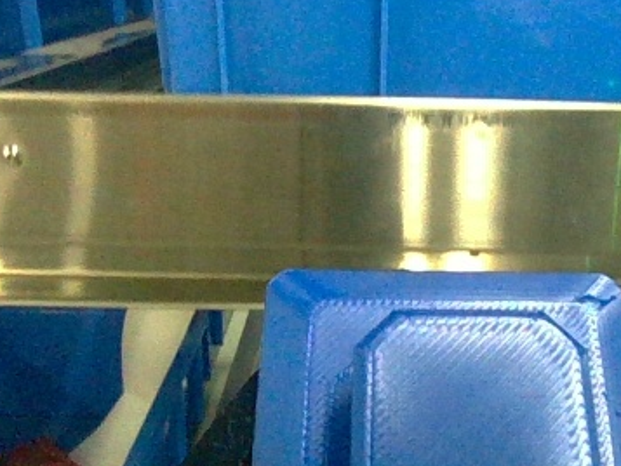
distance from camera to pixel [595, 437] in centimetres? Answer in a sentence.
Measured from the camera, pixel [595, 437] is 6.7 cm away.

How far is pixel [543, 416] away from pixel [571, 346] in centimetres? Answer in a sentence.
Measured point to point, pixel [543, 416] and pixel [571, 346] are 0.8 cm apart.

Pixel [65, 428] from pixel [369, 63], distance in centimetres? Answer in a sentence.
A straight line from pixel [65, 428] to pixel [369, 63] would be 76.4 cm long.

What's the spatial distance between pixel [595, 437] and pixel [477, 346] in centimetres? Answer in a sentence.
As the crow flies, pixel [595, 437] to pixel [477, 346] is 1.5 cm.

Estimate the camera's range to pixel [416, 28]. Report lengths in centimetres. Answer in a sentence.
Pixel [416, 28] is at a depth of 28.7 cm.

